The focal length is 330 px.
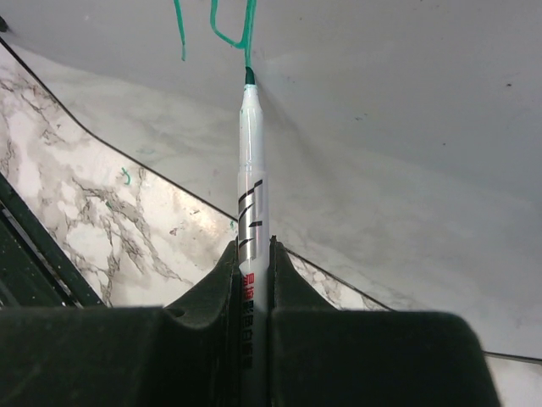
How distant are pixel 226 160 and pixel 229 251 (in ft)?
0.686

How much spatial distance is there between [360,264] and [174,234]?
183 millimetres

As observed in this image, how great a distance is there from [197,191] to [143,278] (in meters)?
0.106

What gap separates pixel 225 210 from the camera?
32.3cm

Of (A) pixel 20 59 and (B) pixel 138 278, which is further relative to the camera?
(A) pixel 20 59

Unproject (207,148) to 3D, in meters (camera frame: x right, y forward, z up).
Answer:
(-0.064, 0.327, 0.055)

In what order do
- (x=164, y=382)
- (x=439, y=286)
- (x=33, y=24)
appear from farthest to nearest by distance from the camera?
1. (x=33, y=24)
2. (x=439, y=286)
3. (x=164, y=382)

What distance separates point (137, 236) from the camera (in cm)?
33.8

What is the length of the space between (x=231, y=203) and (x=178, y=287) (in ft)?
0.331

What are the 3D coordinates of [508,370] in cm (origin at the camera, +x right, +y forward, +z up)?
(20.3, 28.4, -14.3)

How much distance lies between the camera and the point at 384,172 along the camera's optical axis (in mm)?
292

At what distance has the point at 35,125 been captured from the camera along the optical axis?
0.357 metres

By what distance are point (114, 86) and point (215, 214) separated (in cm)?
17.1

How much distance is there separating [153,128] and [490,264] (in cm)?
33.8

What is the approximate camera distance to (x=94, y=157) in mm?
346

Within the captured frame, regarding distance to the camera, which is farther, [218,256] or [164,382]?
[218,256]

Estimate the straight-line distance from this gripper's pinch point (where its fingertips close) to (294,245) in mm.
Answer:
166

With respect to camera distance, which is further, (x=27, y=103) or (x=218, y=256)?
(x=27, y=103)

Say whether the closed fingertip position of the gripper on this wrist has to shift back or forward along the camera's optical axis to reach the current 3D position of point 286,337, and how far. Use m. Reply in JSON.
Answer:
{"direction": "back", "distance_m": 0.117}

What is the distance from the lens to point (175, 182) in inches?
13.07

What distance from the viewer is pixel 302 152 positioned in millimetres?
309

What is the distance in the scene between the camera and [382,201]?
299mm

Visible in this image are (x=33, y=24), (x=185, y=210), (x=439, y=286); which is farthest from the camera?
(x=33, y=24)

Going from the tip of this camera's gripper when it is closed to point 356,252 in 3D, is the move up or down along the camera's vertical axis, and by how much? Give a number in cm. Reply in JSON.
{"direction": "down", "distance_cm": 2.3}

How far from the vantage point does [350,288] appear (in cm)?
30.5

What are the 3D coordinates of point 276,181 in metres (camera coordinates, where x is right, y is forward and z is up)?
(0.003, 0.316, 0.022)

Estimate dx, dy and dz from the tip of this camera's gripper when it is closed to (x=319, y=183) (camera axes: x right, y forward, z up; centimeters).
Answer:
(4.9, 16.0, 4.0)
